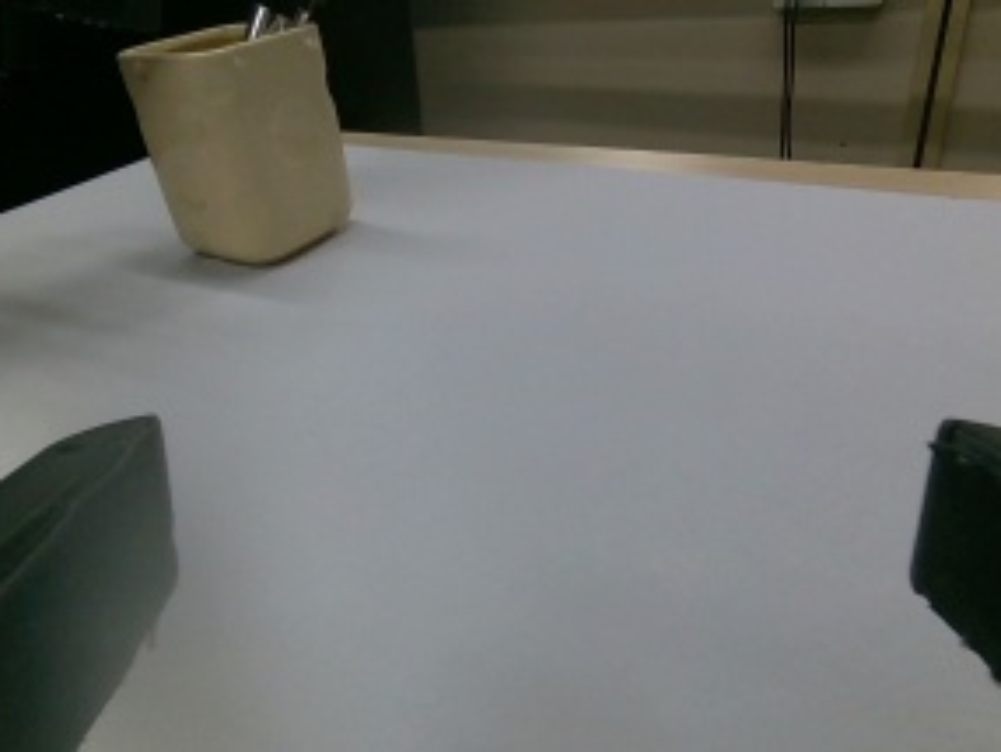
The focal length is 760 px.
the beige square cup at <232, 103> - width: 94 mm
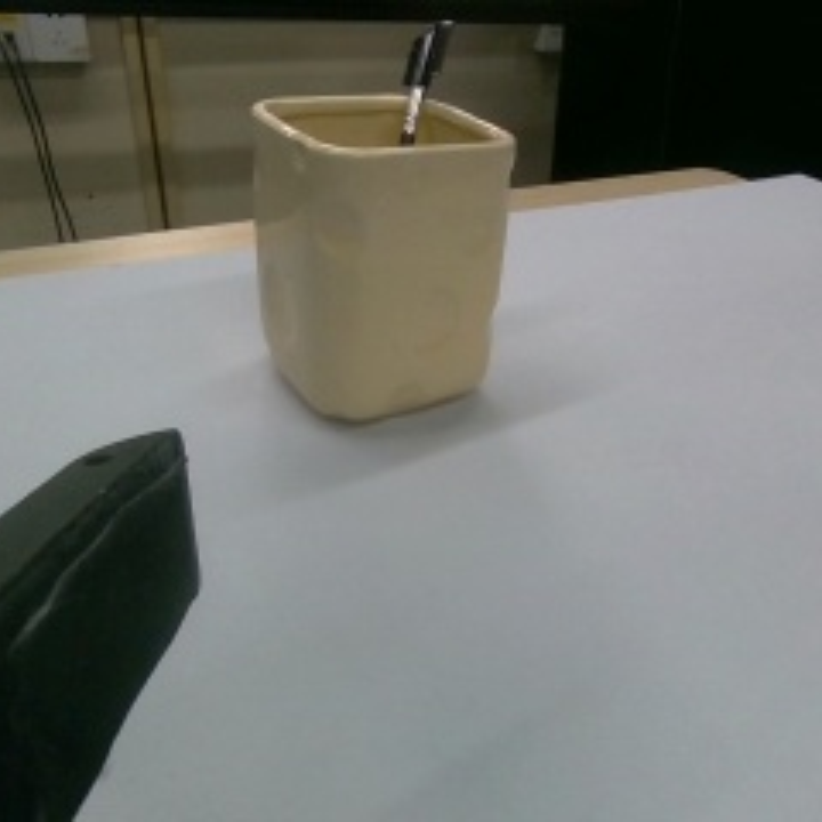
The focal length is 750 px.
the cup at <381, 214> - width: 95 mm
